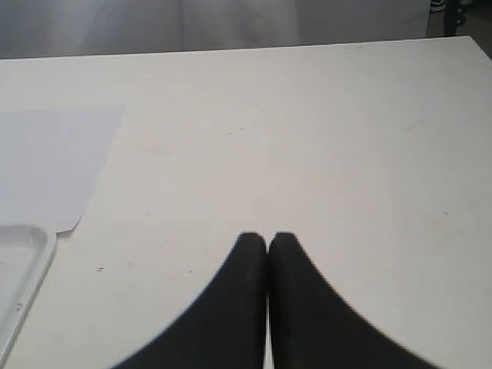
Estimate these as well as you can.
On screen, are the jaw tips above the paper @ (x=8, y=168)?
No.

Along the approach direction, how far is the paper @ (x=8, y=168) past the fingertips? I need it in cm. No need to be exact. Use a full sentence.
Projected onto the approach axis, the distance from the fingertips to the paper @ (x=8, y=168) comes to 34 cm.

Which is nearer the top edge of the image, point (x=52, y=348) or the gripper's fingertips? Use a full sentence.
The gripper's fingertips are nearer the top of the image than point (x=52, y=348).

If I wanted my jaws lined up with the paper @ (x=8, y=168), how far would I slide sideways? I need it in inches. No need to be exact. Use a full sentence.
The side-to-side move that centers the gripper on the paper @ (x=8, y=168) is 9 in to the left.

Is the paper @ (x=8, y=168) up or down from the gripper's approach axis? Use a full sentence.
In the gripper's own frame, the vertical direction toward the paper @ (x=8, y=168) is down.

